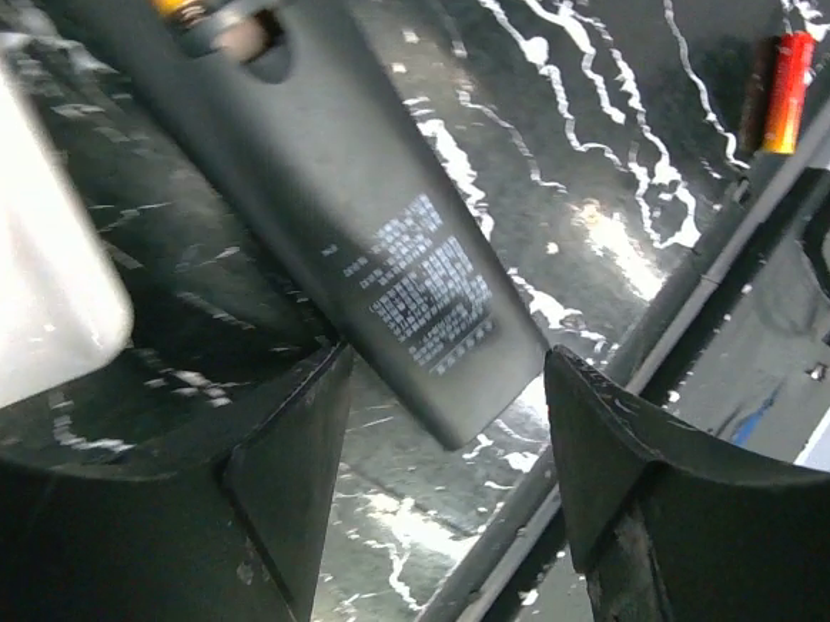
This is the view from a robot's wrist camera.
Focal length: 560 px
Is the fingertip distance to the orange-red battery near [795, 52] shorter than 80 mm?
Answer: No.
